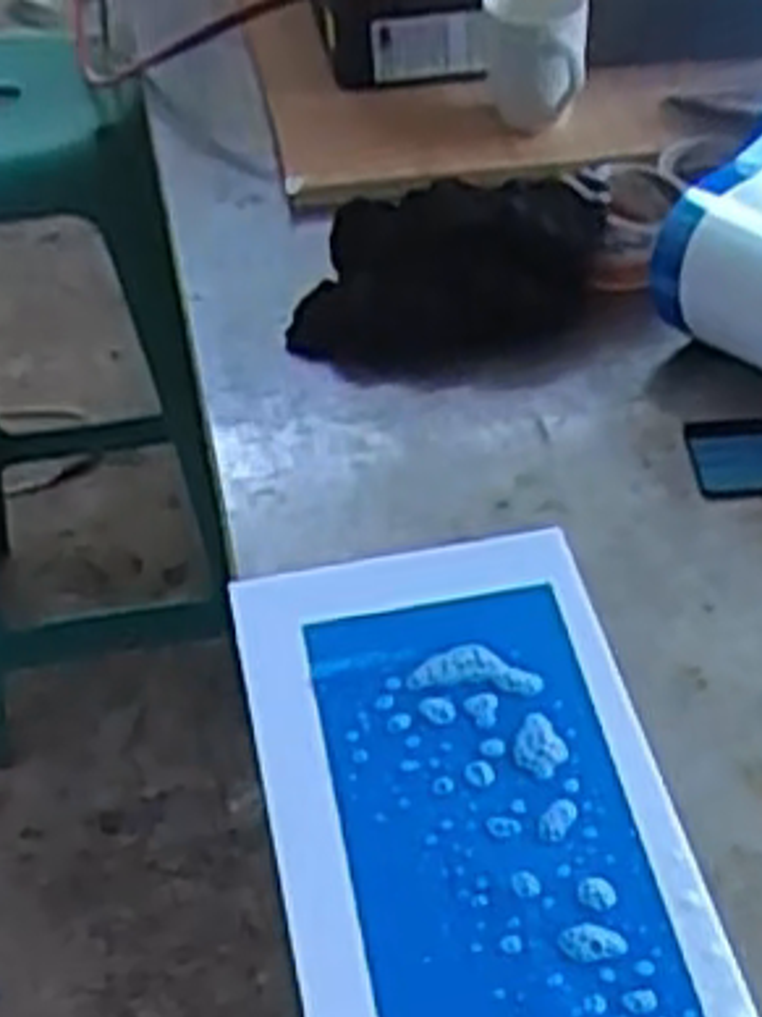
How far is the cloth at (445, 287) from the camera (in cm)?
114.9
